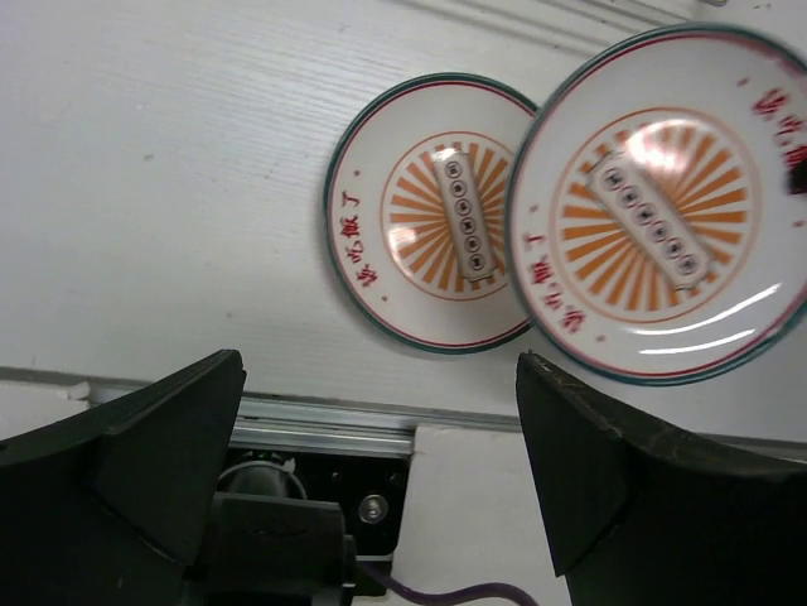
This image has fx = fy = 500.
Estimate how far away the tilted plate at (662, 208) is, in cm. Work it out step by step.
True span ≈ 17.4 cm
Edge pixels: (656, 30), (656, 384)
Apparent span = 384 - 30 = 354 px
Distance = focal length × true span / apparent span = 500 × 17.4 / 354 = 24.6 cm
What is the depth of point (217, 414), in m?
0.131
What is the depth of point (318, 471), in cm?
32.6
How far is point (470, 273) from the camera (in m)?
0.332
